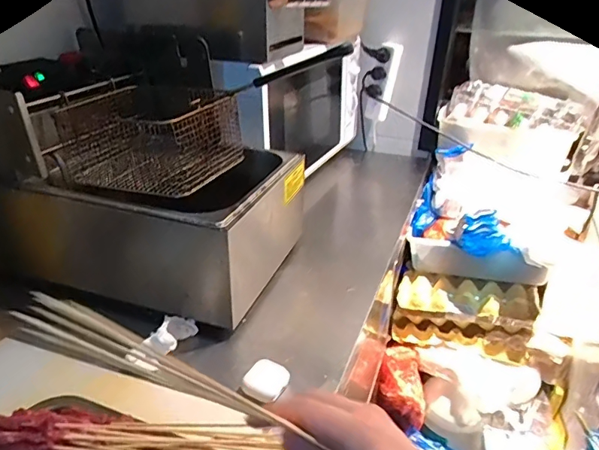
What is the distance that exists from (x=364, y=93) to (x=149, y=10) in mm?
494

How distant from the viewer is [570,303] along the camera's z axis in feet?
3.10

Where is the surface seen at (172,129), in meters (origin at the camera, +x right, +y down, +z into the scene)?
(-0.153, -0.115, 0.571)

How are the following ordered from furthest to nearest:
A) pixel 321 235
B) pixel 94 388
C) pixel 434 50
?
pixel 321 235 → pixel 434 50 → pixel 94 388

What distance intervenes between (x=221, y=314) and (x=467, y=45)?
2.795 ft

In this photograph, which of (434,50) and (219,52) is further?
(434,50)

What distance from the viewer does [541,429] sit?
93.4 cm

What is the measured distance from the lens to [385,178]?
1.16m

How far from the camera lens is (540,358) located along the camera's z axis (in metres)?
0.94

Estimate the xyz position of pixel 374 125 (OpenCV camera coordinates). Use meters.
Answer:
(0.178, -0.236, 1.135)

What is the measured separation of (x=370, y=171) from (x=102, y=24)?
2.205 ft

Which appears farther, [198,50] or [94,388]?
[198,50]

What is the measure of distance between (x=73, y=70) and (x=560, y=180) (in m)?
0.92

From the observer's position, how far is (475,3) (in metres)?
1.09

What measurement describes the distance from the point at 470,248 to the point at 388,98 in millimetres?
391

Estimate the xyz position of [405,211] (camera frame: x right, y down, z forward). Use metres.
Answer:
(0.239, -0.031, 1.082)

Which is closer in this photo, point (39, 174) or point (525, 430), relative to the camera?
point (39, 174)

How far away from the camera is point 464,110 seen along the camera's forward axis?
40.71 inches

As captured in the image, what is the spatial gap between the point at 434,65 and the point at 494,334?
1.919ft

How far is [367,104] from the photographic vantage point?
3.671ft

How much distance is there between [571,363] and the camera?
0.93 m

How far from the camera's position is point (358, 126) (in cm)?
115.9

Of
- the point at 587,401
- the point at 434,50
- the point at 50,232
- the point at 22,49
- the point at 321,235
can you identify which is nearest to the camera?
the point at 50,232
